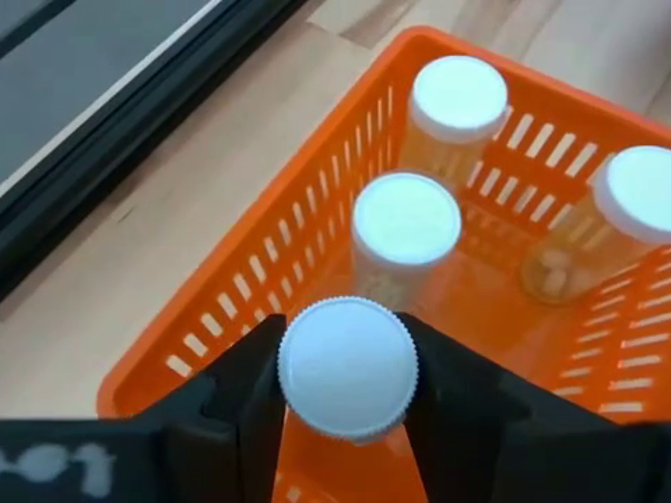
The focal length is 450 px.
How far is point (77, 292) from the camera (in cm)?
17.3
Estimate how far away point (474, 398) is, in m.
0.066
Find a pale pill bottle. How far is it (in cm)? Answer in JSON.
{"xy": [649, 207], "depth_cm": 11.0}
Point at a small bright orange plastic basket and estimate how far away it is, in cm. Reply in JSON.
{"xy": [621, 351], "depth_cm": 13.1}
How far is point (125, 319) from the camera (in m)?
0.168
